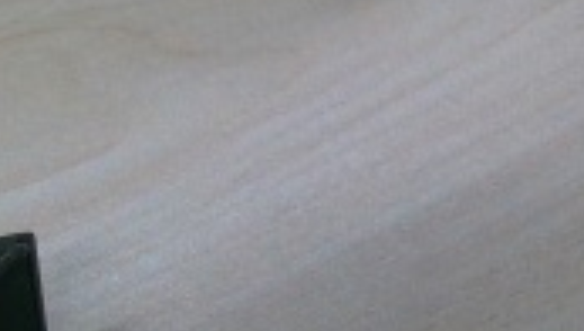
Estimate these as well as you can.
### From where this photo was taken, how far away is pixel (65, 200)? Reply in plain English.
From the lens, pixel (65, 200) is about 115 millimeters away.

### Give me the range from the camera to pixel (204, 241). Reply in plain English.
The distance from the camera to pixel (204, 241) comes out to 110 millimeters.

### How long would a straight line from pixel (204, 241) to pixel (582, 21) be? Reply in plain English.
The Euclidean distance from pixel (204, 241) to pixel (582, 21) measures 75 millimeters.

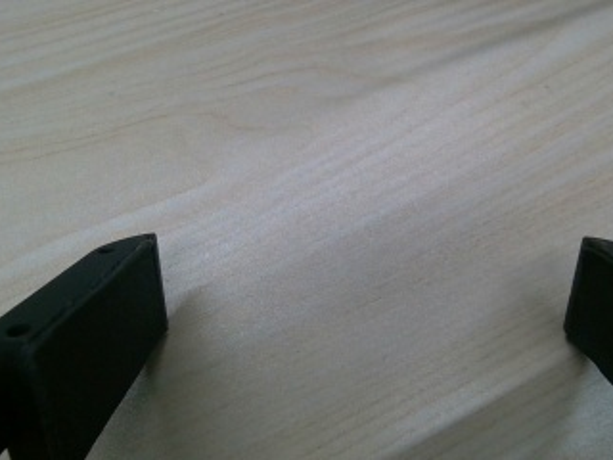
### From where this photo was taken, how far away is pixel (441, 299)? Reply in plain English.
From the lens, pixel (441, 299) is about 100 millimeters away.

### Give me the range from the camera to pixel (508, 299). Reply in plain English.
The distance from the camera to pixel (508, 299) comes out to 99 millimeters.

### How long would a straight line from pixel (192, 246) to pixel (600, 413) be? Reply in plain English.
The Euclidean distance from pixel (192, 246) to pixel (600, 413) measures 103 millimeters.

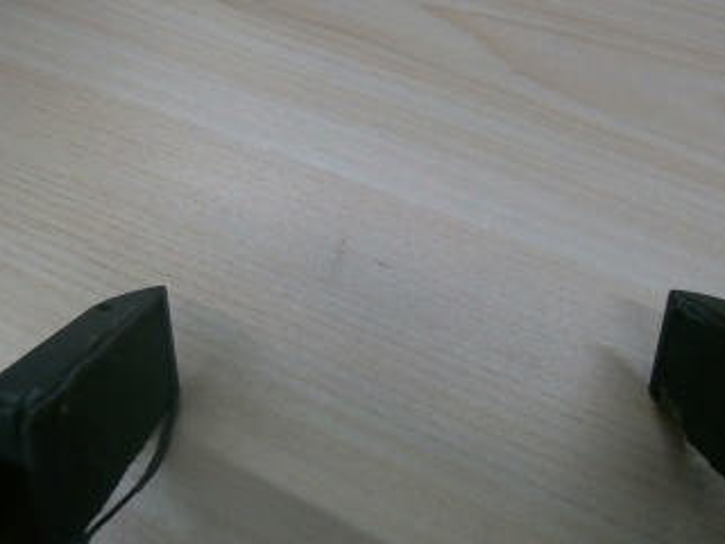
### From where this photo was taken, how far away is pixel (173, 123)? Reply in plain English.
From the lens, pixel (173, 123) is about 131 millimeters away.

### Give me the range from the camera to pixel (316, 35). Reply in plain English.
The distance from the camera to pixel (316, 35) comes out to 146 millimeters.

### How long would a straight line from pixel (16, 46) to pixel (485, 508) be? Reply in plain English.
The Euclidean distance from pixel (16, 46) to pixel (485, 508) measures 175 millimeters.

